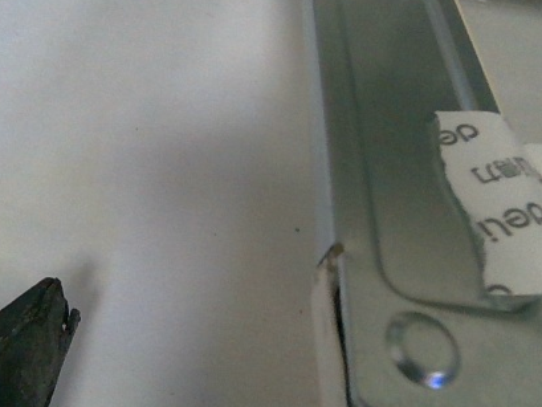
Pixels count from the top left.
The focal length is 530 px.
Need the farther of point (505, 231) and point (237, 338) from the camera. point (237, 338)
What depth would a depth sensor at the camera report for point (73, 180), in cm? 14 cm
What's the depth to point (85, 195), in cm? 13 cm
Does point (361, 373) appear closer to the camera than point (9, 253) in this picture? yes
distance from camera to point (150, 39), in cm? 17 cm
